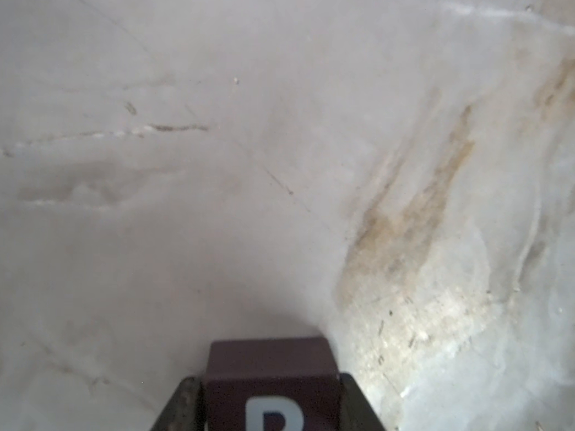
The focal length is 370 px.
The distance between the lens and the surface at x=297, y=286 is 4 inches.
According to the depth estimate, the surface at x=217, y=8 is 3 inches from the camera.
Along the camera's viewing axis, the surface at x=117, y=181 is 3 inches out.
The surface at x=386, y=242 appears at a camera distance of 4 inches.
